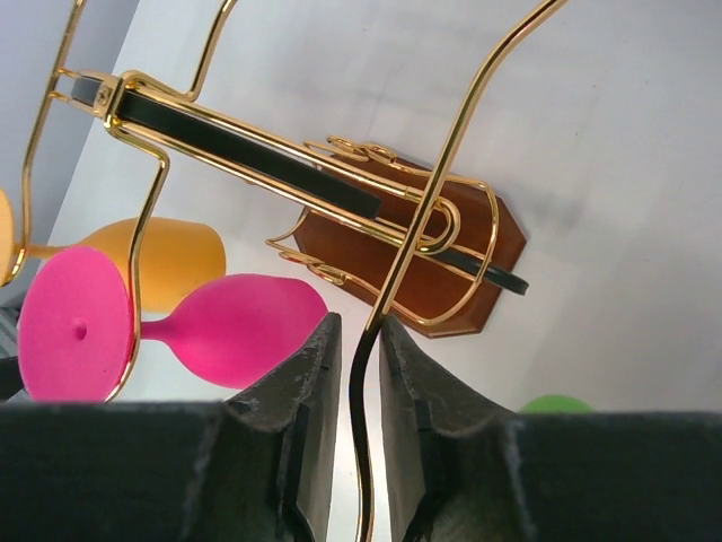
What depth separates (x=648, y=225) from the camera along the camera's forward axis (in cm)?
34.6

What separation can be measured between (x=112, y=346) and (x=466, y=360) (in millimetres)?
293

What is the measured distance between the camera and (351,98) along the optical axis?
1.525 feet

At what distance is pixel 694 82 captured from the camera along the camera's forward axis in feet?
1.120

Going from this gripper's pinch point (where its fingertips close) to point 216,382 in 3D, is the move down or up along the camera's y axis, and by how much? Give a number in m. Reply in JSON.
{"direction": "down", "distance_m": 0.049}

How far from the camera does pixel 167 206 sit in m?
0.561

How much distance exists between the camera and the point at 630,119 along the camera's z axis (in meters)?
0.357

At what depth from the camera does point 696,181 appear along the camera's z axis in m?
0.335

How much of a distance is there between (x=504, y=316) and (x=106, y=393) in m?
0.306

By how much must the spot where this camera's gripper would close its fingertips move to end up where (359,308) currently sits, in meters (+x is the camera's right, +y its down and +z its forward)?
(-0.003, 0.021, 0.291)

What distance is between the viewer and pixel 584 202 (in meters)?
0.365

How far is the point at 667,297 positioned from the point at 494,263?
0.431 feet

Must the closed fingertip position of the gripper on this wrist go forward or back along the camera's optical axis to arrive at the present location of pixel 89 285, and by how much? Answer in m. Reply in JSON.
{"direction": "forward", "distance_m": 0.040}

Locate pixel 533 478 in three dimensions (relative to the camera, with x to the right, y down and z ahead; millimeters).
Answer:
(12, 15, 31)

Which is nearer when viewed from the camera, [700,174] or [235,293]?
[235,293]

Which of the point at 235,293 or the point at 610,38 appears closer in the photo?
the point at 235,293

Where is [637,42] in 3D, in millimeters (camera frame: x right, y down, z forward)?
(225, -188, 360)

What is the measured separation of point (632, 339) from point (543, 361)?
0.069 metres

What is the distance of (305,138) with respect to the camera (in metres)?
0.484

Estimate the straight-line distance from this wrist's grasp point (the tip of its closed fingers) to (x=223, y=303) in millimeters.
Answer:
139

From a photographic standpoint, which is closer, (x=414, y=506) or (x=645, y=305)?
(x=414, y=506)

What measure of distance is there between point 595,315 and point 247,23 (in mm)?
504

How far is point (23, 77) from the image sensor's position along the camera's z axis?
0.595 m

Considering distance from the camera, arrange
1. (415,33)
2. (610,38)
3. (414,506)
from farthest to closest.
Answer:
1. (415,33)
2. (610,38)
3. (414,506)

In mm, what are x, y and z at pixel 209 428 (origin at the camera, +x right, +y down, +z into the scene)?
(-12, 12, 33)

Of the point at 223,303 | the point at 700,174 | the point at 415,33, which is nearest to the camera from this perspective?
the point at 223,303

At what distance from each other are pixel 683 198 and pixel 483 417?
14.24 inches
